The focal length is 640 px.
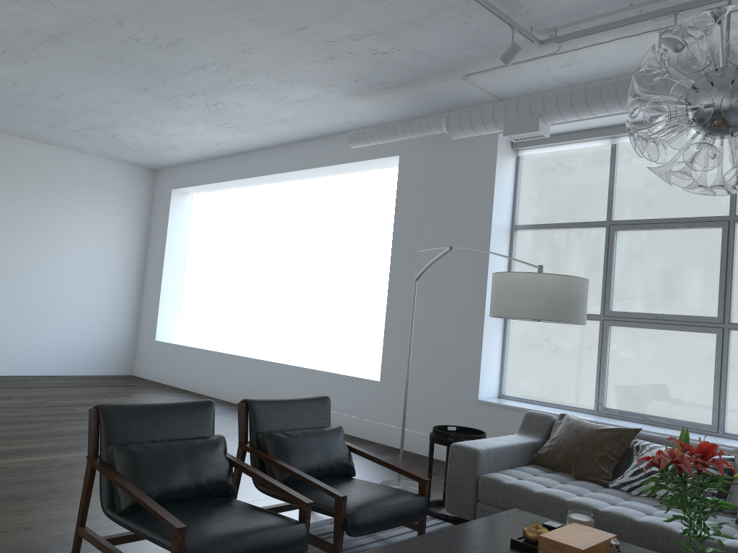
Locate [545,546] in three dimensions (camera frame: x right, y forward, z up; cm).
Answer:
(62, 224, -95)

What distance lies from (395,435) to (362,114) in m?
3.17

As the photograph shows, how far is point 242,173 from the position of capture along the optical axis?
8394 mm

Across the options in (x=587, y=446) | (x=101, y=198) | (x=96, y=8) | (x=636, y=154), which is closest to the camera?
(x=587, y=446)

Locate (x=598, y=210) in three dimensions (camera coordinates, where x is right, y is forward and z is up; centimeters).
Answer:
(627, 1746, 180)

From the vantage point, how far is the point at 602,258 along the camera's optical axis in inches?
685

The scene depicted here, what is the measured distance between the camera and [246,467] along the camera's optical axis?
3.16 metres

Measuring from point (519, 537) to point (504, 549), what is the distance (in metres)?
0.11

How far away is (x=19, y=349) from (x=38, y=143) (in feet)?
9.34

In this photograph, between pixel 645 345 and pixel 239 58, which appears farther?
pixel 645 345

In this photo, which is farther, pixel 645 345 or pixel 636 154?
pixel 636 154

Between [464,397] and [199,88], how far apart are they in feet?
12.4

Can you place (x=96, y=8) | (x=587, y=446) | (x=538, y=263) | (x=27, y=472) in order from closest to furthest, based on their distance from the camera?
(x=587, y=446) < (x=27, y=472) < (x=96, y=8) < (x=538, y=263)

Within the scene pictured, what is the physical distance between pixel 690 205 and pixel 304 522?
18.3 m

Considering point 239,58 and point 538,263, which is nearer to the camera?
point 239,58

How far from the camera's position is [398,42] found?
15.3 feet

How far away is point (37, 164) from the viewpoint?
8842 millimetres

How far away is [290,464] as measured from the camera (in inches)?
135

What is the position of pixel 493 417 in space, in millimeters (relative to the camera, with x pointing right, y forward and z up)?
(1049, 5392, -1195)

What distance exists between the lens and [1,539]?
3.06m

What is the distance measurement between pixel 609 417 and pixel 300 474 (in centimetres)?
290

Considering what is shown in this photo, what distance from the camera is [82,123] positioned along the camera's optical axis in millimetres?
7668

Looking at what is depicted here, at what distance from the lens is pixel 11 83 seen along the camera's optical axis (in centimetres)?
638
